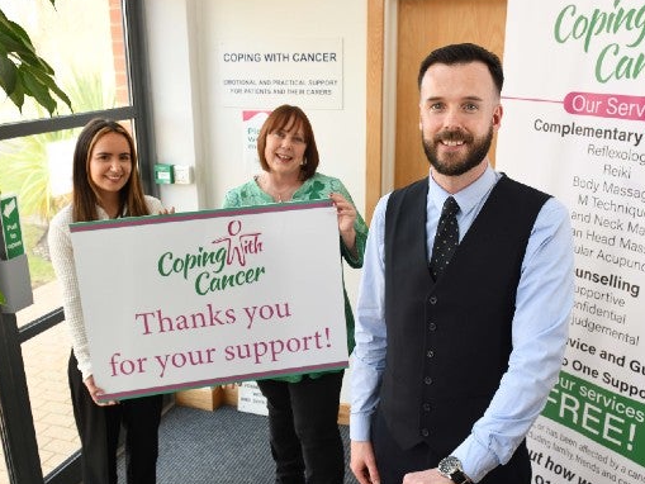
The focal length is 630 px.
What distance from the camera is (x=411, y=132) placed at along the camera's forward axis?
9.98 feet

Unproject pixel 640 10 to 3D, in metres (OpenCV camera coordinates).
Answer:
(0.89, -0.65, 1.77)

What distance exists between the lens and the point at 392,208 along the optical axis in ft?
5.33

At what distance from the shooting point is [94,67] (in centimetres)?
299

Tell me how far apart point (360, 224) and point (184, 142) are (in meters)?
1.37

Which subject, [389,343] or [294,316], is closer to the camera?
[389,343]

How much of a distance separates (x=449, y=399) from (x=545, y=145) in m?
1.01

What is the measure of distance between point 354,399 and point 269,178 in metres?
0.99

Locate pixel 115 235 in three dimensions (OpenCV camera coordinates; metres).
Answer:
(-0.62, -0.02, 1.90)

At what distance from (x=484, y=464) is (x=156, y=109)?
8.38 ft

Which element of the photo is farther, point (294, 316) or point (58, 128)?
point (58, 128)

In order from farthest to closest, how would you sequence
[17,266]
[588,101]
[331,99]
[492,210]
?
[331,99] > [17,266] > [588,101] > [492,210]

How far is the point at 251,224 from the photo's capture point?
6.56ft

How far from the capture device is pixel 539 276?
4.39 ft

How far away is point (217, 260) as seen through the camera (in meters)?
2.00

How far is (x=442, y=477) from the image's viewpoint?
1.26 meters

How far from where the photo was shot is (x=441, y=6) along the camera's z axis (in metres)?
2.86

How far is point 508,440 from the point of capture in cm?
130

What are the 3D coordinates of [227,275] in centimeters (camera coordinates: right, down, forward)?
(-30, 11, 201)

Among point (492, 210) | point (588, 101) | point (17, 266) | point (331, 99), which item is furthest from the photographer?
point (331, 99)

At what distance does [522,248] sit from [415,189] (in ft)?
1.13

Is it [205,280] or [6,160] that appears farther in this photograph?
[6,160]

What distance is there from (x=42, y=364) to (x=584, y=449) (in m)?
2.26
